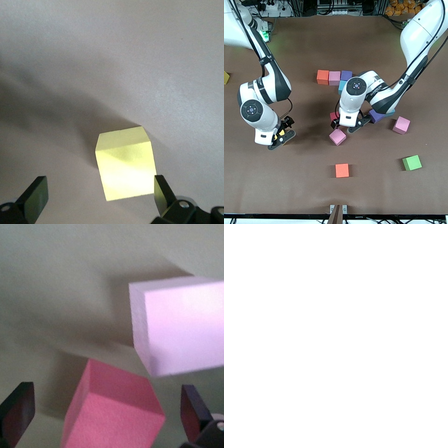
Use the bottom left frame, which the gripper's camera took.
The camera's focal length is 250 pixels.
### The gripper needs to line up with the pale pink block near 182,326; what side-to-side move does that take in centimeters?
right 4.9 cm

### How far apart are the fingertips and the deep pink block near 112,412 in centimeters?
~1.4 cm

